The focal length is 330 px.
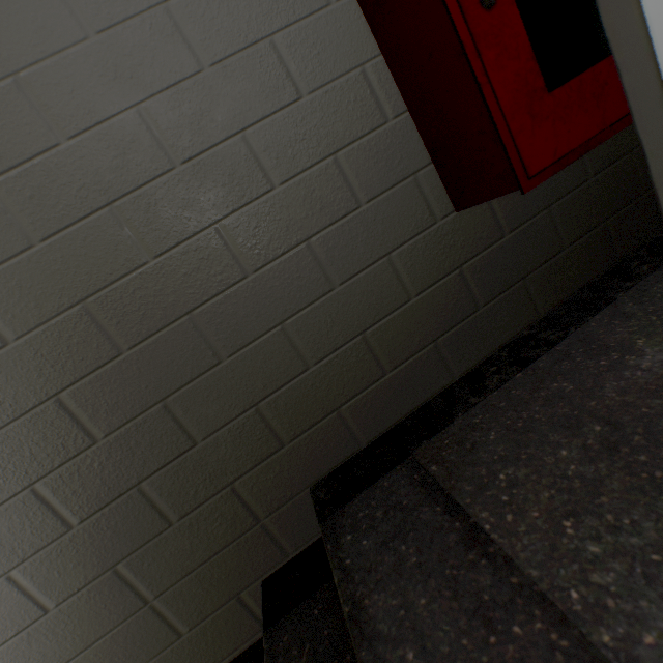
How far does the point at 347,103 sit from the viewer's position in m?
0.96

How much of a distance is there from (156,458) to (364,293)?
79cm

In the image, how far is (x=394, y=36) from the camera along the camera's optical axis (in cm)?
89

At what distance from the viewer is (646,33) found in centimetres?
45

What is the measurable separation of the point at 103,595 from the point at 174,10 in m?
1.62

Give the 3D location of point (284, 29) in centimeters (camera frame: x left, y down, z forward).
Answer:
(13, -82, 90)

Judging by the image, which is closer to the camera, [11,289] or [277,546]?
[11,289]

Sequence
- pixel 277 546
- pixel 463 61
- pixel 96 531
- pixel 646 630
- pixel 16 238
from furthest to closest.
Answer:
pixel 277 546
pixel 96 531
pixel 16 238
pixel 463 61
pixel 646 630

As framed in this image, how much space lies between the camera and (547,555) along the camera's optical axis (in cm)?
57

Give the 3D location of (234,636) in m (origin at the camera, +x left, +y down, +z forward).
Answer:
(0.32, 1.01, 1.10)

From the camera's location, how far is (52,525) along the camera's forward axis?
923 mm

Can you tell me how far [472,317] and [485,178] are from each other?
17.7 inches

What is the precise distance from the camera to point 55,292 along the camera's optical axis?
2.80 ft

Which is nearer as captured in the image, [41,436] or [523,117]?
[523,117]

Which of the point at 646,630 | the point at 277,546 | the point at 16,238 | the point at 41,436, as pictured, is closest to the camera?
the point at 646,630

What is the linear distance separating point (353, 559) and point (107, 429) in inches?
29.1

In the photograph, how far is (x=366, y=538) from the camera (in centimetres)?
80

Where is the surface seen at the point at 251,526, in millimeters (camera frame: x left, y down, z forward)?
(257, 624, 1060)

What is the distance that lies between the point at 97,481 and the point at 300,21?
139 centimetres

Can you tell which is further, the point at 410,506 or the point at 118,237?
the point at 118,237

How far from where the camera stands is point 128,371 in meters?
0.92

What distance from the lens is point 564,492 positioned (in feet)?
2.12

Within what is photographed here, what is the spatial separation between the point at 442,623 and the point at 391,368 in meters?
0.65
